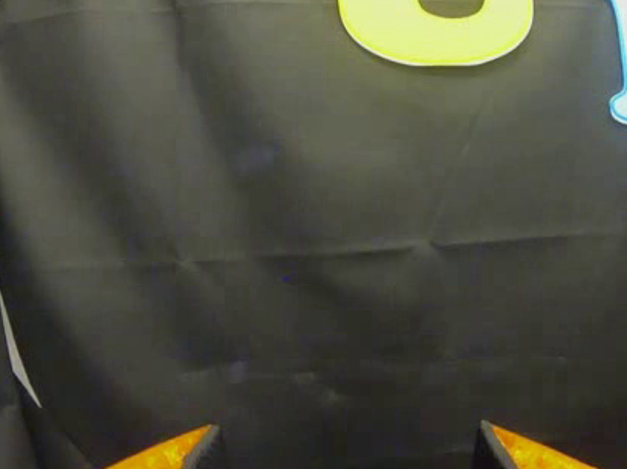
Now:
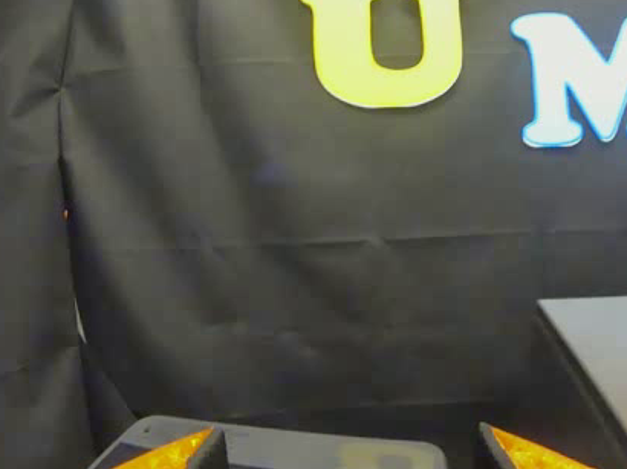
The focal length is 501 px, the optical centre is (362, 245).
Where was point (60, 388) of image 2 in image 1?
[2, 466]
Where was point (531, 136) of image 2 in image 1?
[620, 110]
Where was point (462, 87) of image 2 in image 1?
[534, 45]
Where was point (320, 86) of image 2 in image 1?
[346, 35]
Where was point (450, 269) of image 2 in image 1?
[520, 284]
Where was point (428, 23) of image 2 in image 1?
out of view
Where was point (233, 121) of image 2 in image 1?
[222, 83]
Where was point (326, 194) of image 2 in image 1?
[355, 185]
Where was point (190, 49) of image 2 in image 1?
out of view
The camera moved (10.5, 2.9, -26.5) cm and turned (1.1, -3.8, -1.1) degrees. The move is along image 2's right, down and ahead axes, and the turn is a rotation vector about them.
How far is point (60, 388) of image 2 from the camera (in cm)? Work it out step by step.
In image 1: (2, 466)
Lens distortion: too large to triangulate
Depth ≈ 73.4 cm
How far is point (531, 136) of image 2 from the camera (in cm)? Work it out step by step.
In image 1: (620, 110)
Lens distortion: too large to triangulate
Depth ≈ 88.2 cm
